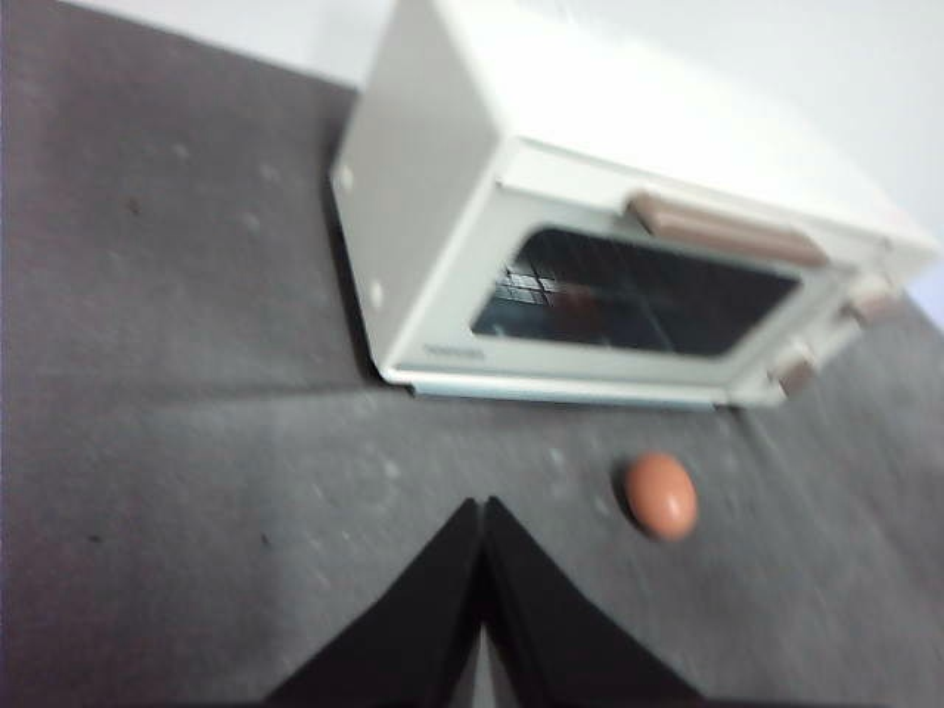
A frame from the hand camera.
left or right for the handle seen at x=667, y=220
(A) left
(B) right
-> B
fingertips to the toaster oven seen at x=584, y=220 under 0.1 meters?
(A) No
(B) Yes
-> A
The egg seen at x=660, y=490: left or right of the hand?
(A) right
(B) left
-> A
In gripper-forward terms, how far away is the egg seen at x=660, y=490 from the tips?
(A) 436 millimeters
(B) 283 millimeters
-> B
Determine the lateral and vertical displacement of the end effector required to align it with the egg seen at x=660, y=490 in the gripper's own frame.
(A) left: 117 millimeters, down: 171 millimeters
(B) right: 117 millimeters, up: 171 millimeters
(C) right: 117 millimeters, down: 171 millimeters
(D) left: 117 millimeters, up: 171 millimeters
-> C
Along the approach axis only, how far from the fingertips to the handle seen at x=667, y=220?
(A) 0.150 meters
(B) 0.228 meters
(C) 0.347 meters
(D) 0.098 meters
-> B
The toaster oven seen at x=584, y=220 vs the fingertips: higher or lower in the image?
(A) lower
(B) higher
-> B
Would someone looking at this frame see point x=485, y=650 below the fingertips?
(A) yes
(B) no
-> A
